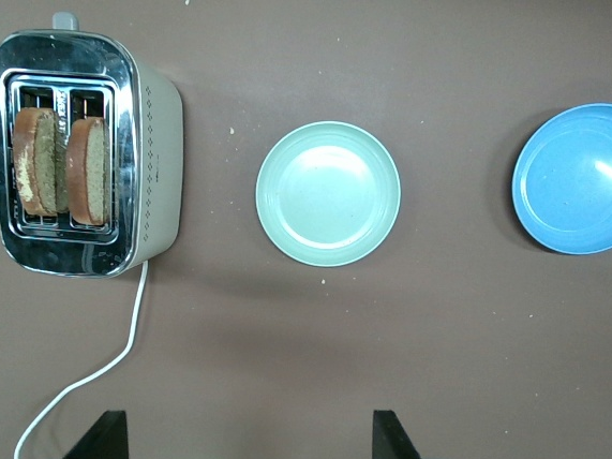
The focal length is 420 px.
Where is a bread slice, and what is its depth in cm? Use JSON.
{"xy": [87, 145], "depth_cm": 38.4}
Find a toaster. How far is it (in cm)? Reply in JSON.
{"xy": [63, 69], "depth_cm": 40.4}
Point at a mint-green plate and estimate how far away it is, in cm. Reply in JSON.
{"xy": [328, 190], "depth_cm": 58.7}
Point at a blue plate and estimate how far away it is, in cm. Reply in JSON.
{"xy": [566, 171], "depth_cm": 56.4}
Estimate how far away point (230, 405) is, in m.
0.668
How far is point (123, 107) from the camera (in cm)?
41.2
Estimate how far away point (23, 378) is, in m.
0.679
